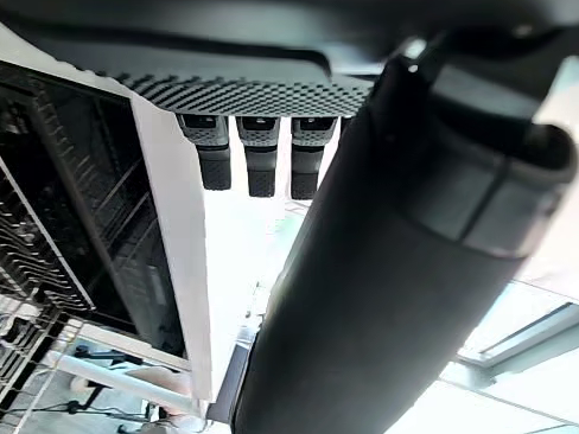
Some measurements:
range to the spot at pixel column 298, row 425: 65 mm
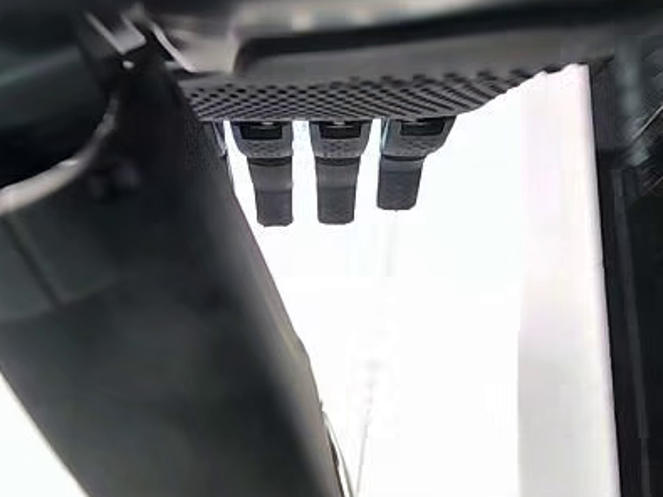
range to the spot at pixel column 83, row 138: 49 mm
